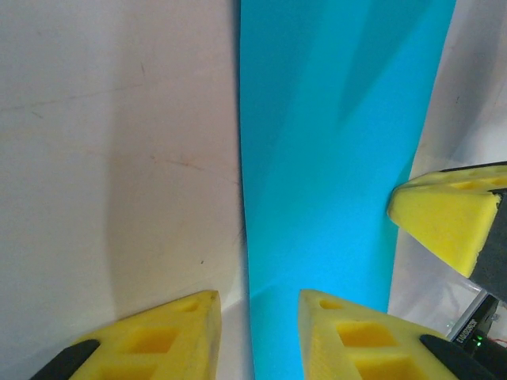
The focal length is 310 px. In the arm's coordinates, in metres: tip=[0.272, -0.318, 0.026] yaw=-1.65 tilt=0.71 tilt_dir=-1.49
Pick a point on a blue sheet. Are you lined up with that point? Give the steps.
Blue sheet: at (337, 74)
Where the gripper would land if lowered vertically: (242, 292)
Error right in the image ≈ 0.037 m
Error up in the image ≈ 0.064 m
Image right, in the arm's axes = (cos(yaw), sin(yaw)) = (cos(-1.65), sin(-1.65)) = (-0.079, -0.997)
Image up, in the arm's axes = (-sin(yaw), cos(yaw)) = (0.997, -0.079)
Move = error right * image right + error up * image up = 0.037 * (-0.079, -0.997) + 0.064 * (0.997, -0.079) = (0.061, -0.042) m
New position = tip + move = (0.272, -0.318) + (0.061, -0.042) = (0.333, -0.360) m
Distance to move = sqrt(0.061^2 + (-0.042)^2) = 0.074 m
Lined up (within 0.02 m)? 0.074 >= 0.02, so no
